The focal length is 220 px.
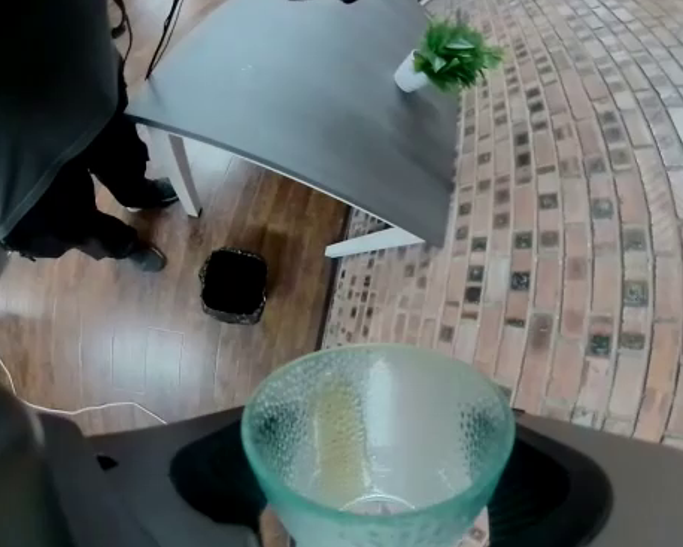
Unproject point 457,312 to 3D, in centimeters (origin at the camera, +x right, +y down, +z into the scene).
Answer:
(30.1, 9.9, 53.0)

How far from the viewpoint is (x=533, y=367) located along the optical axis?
32.7cm

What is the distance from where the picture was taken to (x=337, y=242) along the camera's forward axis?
1.317 meters

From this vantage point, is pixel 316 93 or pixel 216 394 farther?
pixel 216 394

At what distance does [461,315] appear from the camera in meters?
0.516

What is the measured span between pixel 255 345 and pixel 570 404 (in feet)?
3.990

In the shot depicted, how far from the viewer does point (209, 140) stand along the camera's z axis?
1.207 feet

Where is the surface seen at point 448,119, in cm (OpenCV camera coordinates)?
(35.5, -55.7, 66.5)

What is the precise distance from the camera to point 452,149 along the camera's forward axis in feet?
2.192

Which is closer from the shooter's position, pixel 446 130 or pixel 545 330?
pixel 545 330

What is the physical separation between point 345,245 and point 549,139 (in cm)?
91.0

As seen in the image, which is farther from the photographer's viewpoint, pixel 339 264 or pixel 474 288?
pixel 339 264

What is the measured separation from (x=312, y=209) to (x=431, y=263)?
823 millimetres

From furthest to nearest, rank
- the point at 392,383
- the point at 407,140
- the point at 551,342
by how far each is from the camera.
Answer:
the point at 407,140, the point at 551,342, the point at 392,383

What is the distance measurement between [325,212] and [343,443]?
1284 mm

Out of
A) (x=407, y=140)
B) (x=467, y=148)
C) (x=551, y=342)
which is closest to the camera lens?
(x=551, y=342)

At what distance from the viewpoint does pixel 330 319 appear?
3.801 feet

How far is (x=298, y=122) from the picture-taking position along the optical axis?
437 mm

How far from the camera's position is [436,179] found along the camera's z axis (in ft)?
2.038

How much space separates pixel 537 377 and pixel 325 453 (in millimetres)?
466

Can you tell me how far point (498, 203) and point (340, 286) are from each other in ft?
2.667

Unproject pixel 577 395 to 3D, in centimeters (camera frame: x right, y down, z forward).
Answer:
(42.1, 21.6, 23.4)

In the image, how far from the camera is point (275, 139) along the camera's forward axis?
418mm
